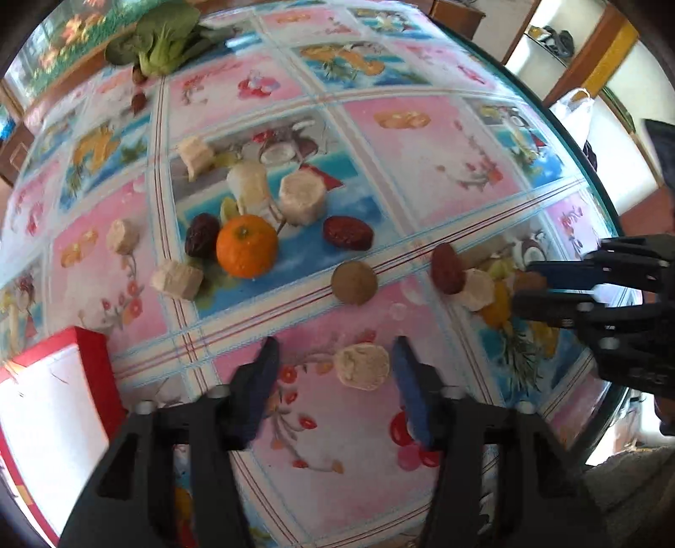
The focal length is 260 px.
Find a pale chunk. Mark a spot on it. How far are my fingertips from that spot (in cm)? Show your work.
Where the fingertips would meet: pixel (334, 345), depth ≈ 13.1 cm
Pale chunk: pixel (362, 366), depth ≈ 12.2 cm
Ahead = object depth - fingertip depth = 12.2 - 13.1 = -0.9 cm
Right of the fingertips ≈ 1.4 cm
Down from the fingertips ≈ 0.9 cm
Distance = sqrt(ahead^2 + right^2 + down^2) = sqrt((-0.9)^2 + 1.4^2 + 0.9^2) = 1.9 cm
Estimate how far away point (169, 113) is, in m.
0.170
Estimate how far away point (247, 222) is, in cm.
11.8
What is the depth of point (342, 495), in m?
0.107
